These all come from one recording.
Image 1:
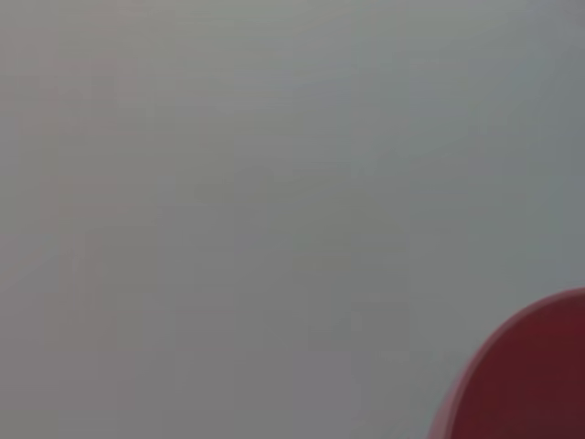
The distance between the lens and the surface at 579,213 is 40 centimeters.
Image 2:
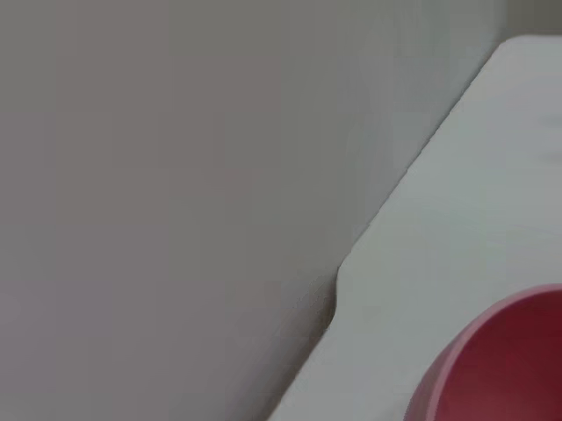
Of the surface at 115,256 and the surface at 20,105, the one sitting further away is the surface at 115,256.
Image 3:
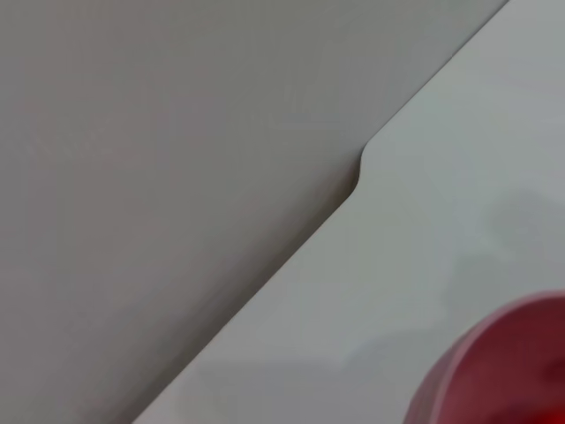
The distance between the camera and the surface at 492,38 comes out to 53 centimeters.
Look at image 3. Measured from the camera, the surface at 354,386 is 35 centimeters away.
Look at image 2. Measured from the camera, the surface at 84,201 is 26 centimeters away.
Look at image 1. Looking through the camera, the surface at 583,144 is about 43 centimeters away.
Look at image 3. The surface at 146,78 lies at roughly 26 centimeters from the camera.
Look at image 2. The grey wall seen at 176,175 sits 30 centimeters from the camera.
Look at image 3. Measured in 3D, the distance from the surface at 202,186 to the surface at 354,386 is 16 centimeters.
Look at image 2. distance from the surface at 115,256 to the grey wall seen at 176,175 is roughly 5 centimeters
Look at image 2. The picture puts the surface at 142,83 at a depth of 26 centimeters.
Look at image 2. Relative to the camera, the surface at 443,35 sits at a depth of 49 centimeters.
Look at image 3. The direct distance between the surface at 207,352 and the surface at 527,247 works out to 24 centimeters.
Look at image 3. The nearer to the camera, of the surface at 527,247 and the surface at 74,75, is the surface at 74,75.
